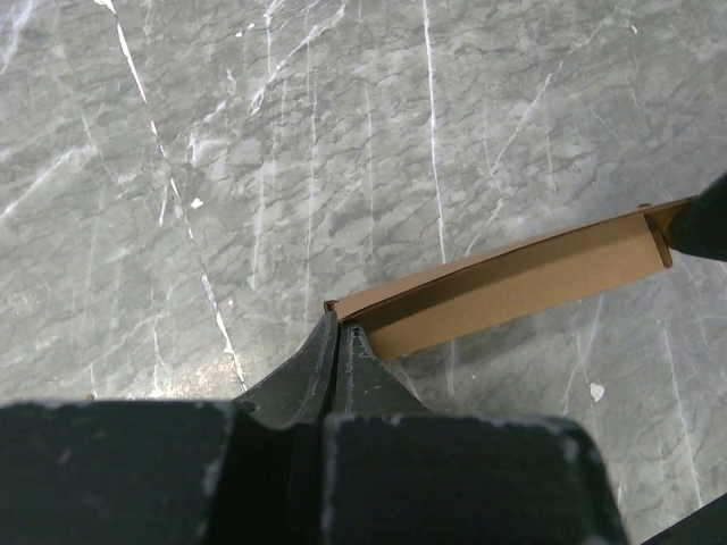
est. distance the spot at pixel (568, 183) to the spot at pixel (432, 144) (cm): 8.9
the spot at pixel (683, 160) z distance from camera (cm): 29.0
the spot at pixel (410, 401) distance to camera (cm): 8.1
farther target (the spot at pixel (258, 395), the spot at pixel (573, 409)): spot at pixel (573, 409)
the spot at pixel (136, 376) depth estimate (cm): 22.1
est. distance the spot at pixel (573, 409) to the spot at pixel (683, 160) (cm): 18.5
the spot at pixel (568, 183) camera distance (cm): 27.6
